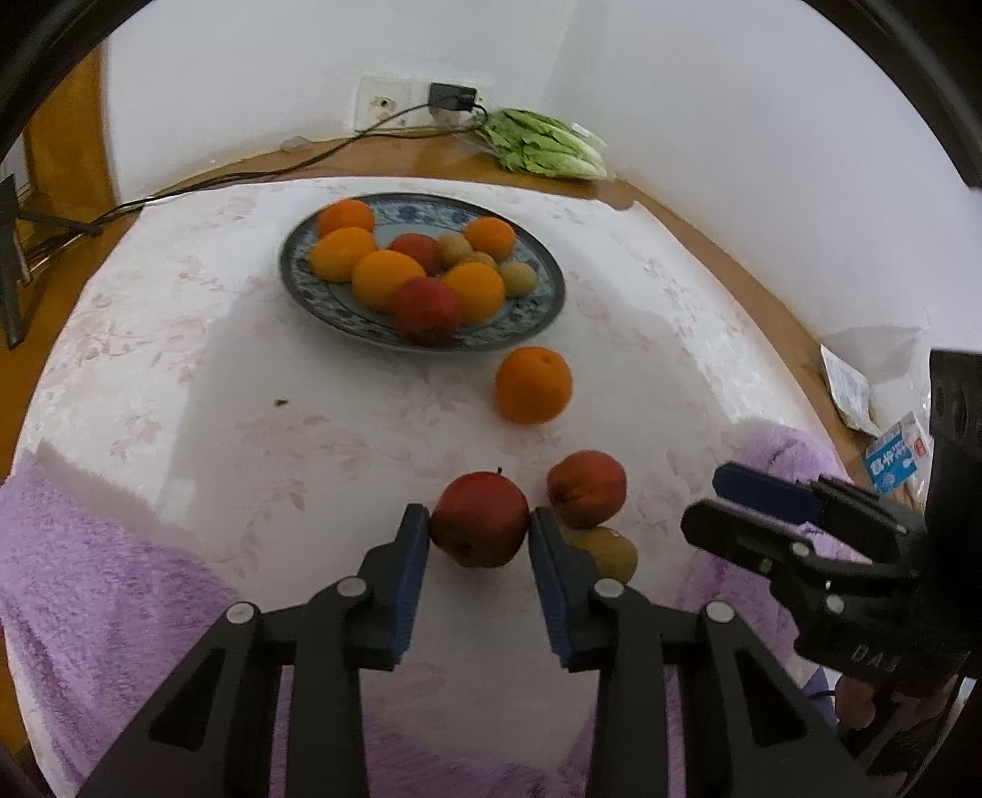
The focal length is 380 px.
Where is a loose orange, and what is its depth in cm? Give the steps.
Position in the image: (533, 383)
Opposite edges: (493, 386), (572, 386)
Apparent size = 572 - 493 = 79 px
Real size ≈ 3.5 cm
Distance = focal length * real size / apparent size = 380 * 3.5 / 79 = 16.8 cm
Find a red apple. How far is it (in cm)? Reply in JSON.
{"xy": [479, 519], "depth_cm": 11.0}
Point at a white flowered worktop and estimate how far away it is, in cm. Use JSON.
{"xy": [184, 344], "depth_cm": 15.3}
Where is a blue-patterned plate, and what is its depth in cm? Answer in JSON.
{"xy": [539, 307], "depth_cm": 21.3}
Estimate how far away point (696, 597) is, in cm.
13.1
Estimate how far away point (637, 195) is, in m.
0.522
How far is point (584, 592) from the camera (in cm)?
7.8
